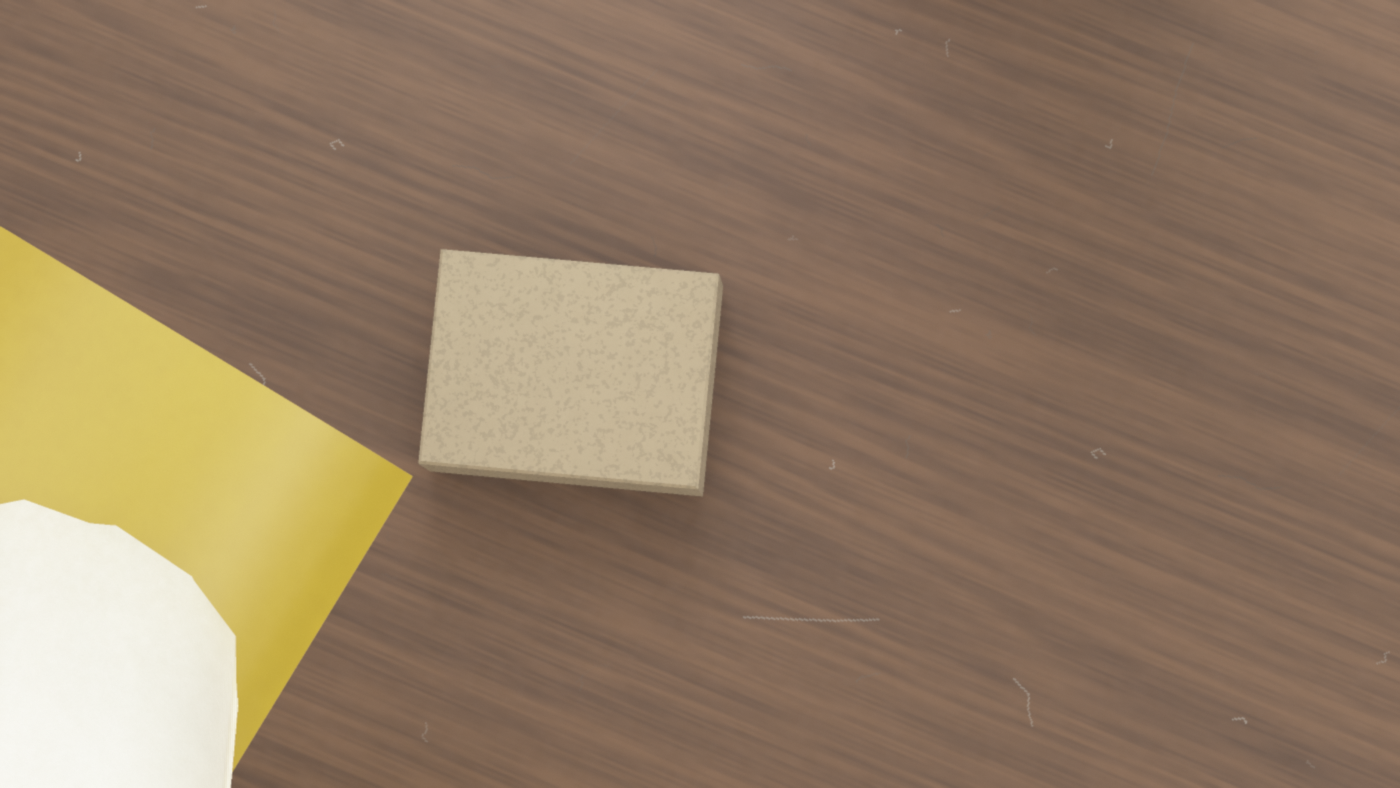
The box near (571, 372) and the spot at (1312, 667) are 8.6 in apart.
The camera sees the box near (571, 372) at a depth of 38.5 in.
For the spot at (677, 305) versus the spot at (208, 483), closer to the camera is the spot at (208, 483).
The spot at (668, 378) and the spot at (677, 305) sit about 0.8 in from each other.
distance from the spot at (208, 483) to the spot at (701, 291) is roughly 11.5 in
